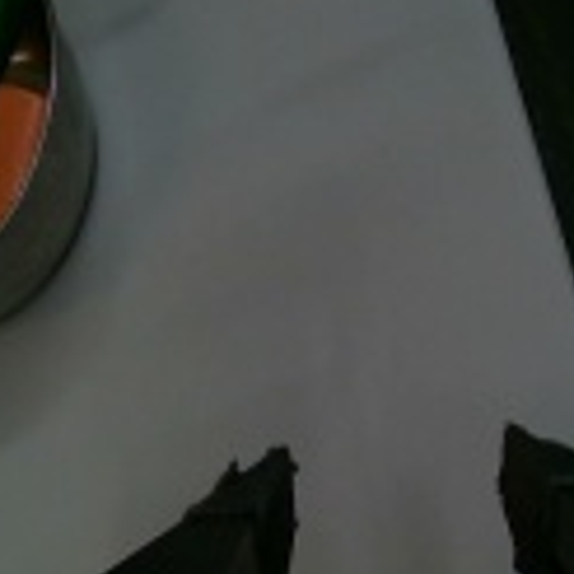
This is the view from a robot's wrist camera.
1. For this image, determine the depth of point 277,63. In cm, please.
approx. 30.3 centimeters
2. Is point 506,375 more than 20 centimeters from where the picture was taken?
yes
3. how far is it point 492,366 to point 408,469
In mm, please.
approx. 38 millimeters
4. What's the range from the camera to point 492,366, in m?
approx. 0.242 meters
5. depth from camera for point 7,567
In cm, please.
approx. 28.4 centimeters
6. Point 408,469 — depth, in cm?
approx. 24.2 centimeters
